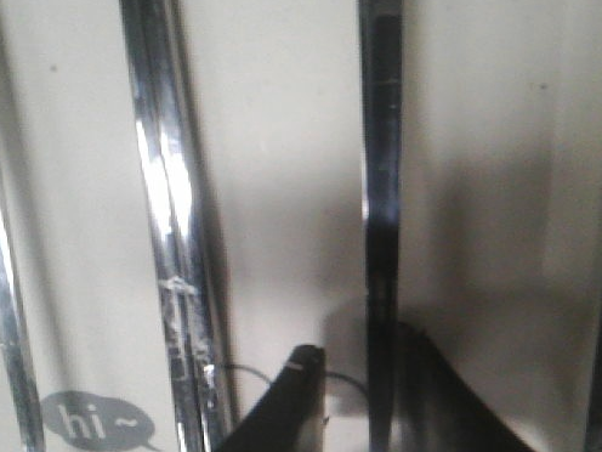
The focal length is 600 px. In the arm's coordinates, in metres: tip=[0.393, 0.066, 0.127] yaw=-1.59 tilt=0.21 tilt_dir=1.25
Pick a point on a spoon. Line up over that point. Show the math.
Spoon: at (12, 323)
Spot straight below the gripper: (379, 363)
Offset right in the picture ~ -0.087 m
Offset up in the picture ~ 0.003 m
Picture right, in the arm's axes = (cos(yaw), sin(yaw)) = (cos(-1.59), sin(-1.59)) = (-0.019, -1.000)
Picture up, in the arm's axes = (-sin(yaw), cos(yaw)) = (1.000, -0.019)
Move = offset right * picture right + offset up * picture up = -0.087 * (-0.019, -1.000) + 0.003 * (1.000, -0.019) = (0.005, 0.087) m
Target = tip + move = (0.393, 0.066) + (0.005, 0.087) = (0.398, 0.153) m
Length of the move = sqrt(0.005**2 + 0.087**2) = 0.087 m
Lined up to begin with (within 0.02 m)? 0.087 >= 0.02, so no
